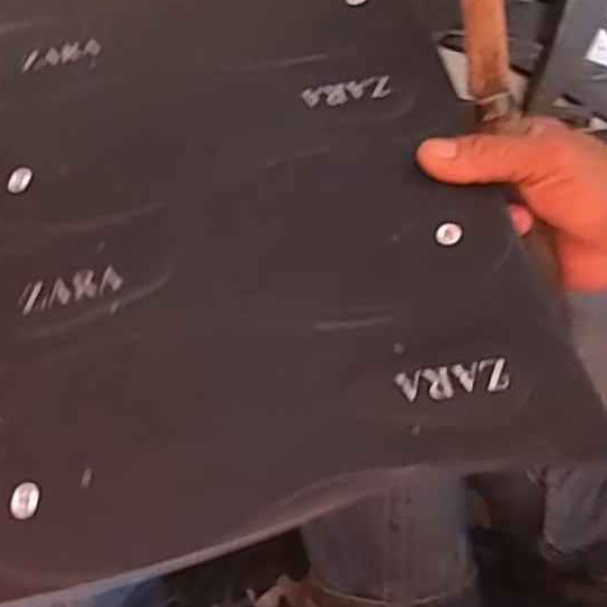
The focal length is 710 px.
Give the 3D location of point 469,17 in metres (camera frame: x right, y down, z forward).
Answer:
(0.081, -0.140, 0.362)

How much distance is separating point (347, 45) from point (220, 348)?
0.199 meters

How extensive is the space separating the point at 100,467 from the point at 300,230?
0.467ft

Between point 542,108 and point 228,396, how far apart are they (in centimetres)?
46.5

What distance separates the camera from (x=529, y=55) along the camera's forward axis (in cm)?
65.0

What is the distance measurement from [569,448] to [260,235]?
0.165 meters

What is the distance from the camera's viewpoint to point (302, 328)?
311mm

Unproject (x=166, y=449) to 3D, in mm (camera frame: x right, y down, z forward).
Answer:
(-54, 58, 274)

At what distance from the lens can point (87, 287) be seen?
0.323 meters

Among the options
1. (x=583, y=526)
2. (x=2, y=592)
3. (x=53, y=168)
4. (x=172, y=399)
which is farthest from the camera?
(x=583, y=526)

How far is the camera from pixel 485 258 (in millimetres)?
328

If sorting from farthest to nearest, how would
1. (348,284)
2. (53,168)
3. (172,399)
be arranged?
(53,168), (348,284), (172,399)

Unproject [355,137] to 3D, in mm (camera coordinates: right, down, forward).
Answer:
(26, -83, 366)

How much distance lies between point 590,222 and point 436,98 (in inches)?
3.97

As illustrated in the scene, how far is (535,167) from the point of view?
1.094 feet

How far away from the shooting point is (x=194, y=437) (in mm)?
278

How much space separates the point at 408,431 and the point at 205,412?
3.21 inches

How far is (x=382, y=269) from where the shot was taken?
0.326 m

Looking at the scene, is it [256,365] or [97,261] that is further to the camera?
[97,261]

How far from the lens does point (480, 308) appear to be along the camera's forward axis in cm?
31.2

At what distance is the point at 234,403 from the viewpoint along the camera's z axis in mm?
286

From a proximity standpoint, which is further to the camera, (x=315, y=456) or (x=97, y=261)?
(x=97, y=261)
